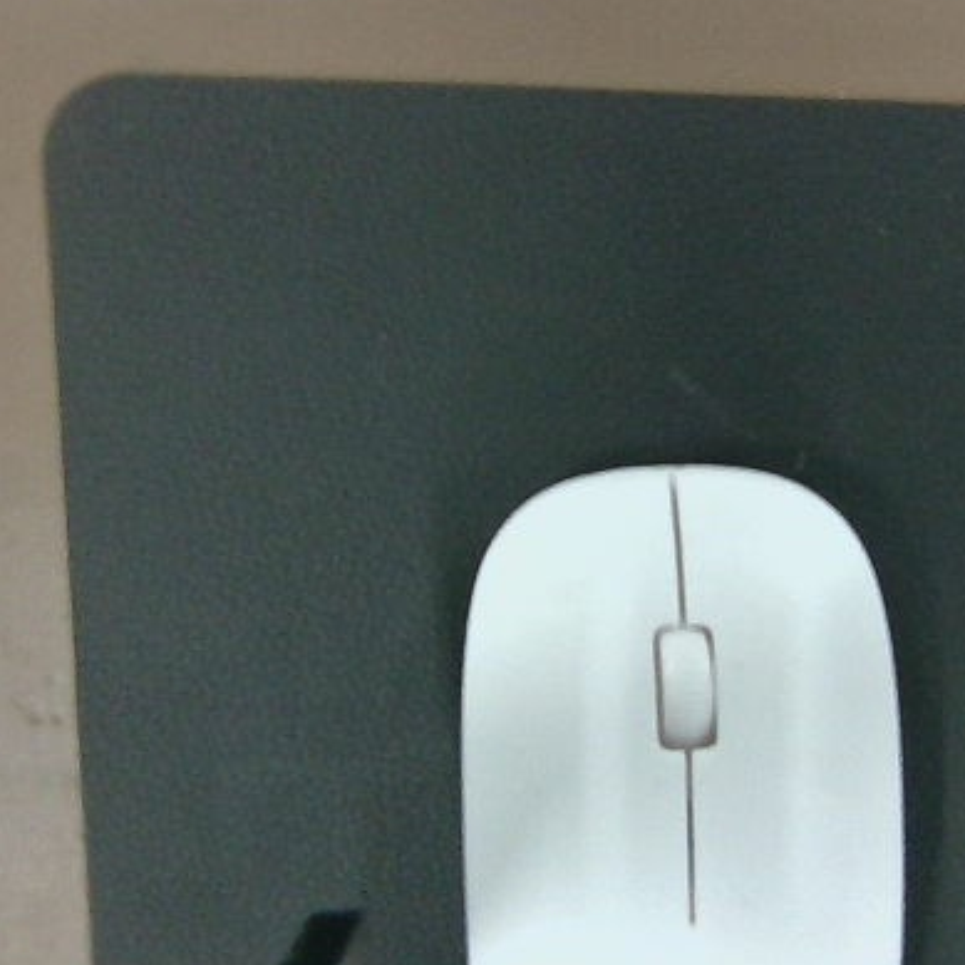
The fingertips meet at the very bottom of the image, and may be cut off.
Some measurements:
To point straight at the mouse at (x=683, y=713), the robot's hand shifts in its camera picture up.
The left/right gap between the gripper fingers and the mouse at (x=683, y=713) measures 0.005 m left.
